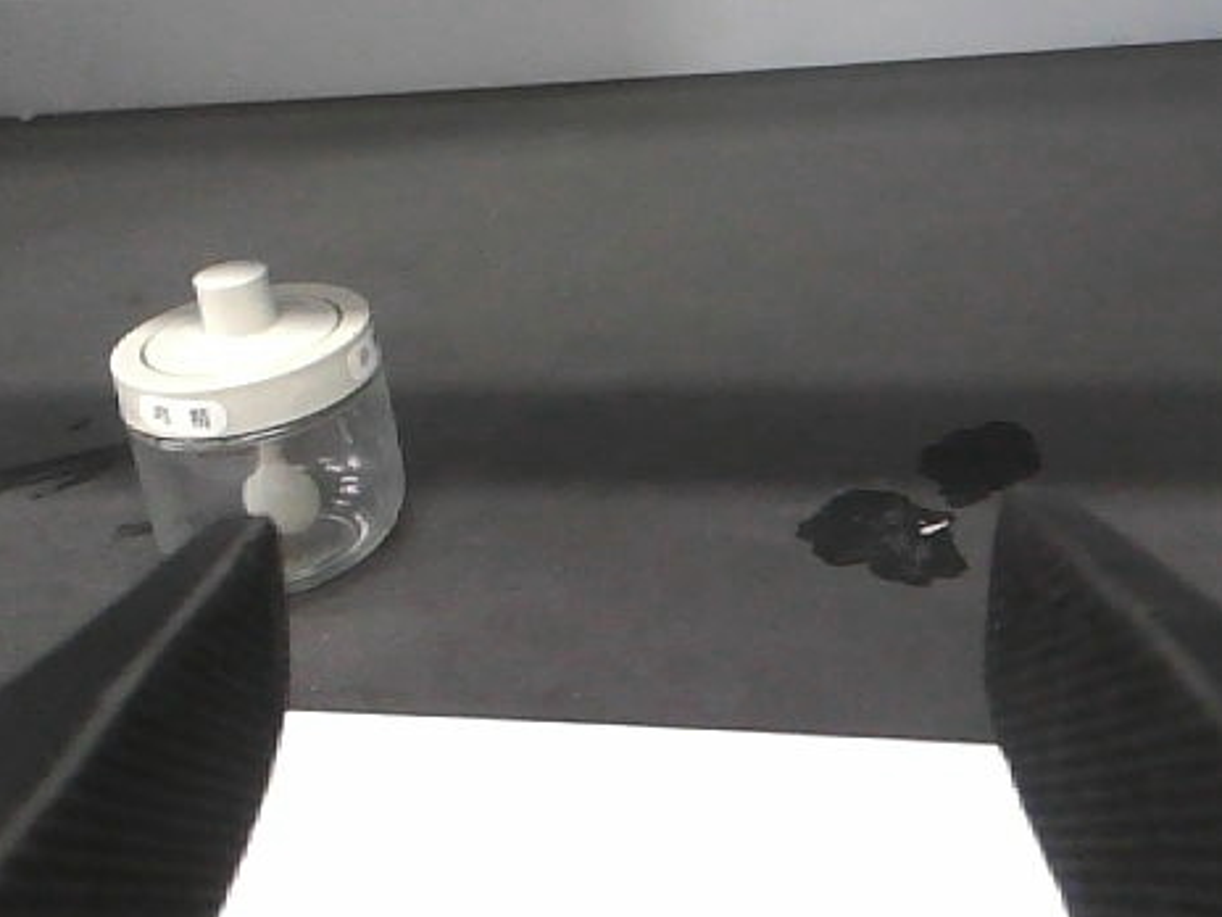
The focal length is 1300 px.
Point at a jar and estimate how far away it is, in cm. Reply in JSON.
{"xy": [254, 404], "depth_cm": 38.8}
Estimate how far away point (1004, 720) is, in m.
0.114
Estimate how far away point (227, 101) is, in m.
1.109
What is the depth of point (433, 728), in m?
0.329
